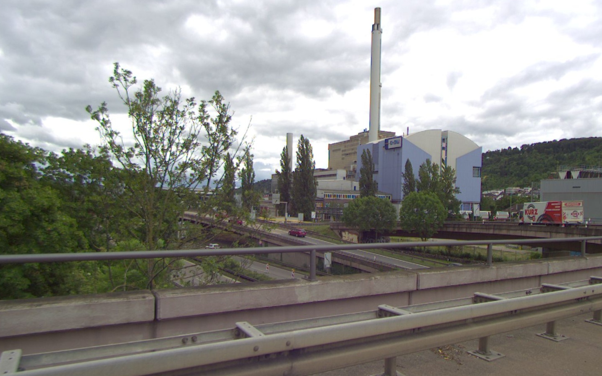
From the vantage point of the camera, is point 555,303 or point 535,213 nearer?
point 555,303

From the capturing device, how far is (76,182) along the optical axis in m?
31.4

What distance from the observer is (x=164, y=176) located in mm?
11104

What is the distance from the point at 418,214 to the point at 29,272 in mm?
57845

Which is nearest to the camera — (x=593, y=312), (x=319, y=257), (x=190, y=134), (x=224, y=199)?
(x=593, y=312)

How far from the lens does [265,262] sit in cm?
6043

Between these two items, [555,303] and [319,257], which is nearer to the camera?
[555,303]

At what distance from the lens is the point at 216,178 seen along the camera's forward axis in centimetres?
1299

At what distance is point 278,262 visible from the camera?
221 ft

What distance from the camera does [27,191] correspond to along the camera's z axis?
17.3 m

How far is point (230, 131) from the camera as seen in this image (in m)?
10.9

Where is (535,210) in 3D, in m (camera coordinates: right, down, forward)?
(29.53, 2.71, 51.60)

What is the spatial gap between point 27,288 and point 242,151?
14.6 metres

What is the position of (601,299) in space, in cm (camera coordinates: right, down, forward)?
(362, 129, 487)

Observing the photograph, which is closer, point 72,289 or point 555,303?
point 555,303

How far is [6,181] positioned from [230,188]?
39.5 feet

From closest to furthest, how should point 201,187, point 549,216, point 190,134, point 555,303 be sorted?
point 555,303, point 190,134, point 201,187, point 549,216

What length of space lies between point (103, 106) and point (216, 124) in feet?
8.97

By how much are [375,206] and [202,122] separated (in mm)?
59465

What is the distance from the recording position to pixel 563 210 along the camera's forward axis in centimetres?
4666

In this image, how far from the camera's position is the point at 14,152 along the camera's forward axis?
1836 cm

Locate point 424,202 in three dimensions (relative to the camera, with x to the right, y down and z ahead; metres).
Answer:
(18.69, 2.06, 62.32)

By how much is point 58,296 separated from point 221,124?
13931 millimetres
